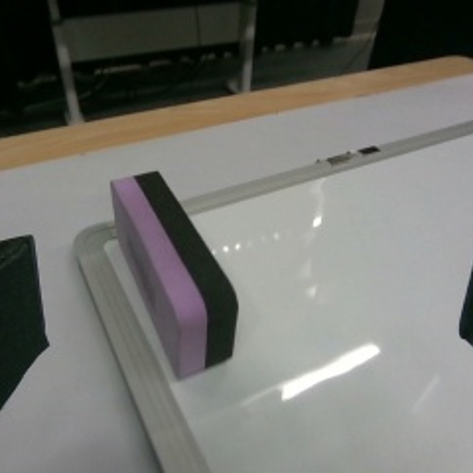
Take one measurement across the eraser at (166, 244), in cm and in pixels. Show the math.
Real span: about 11.0 cm
Edge pixels: (138, 175), (216, 362)
Apparent span = sqrt((216 - 138)^2 + (362 - 175)^2) = 203 px
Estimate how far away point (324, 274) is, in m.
0.256
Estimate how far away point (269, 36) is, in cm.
241.4
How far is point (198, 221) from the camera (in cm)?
28.9
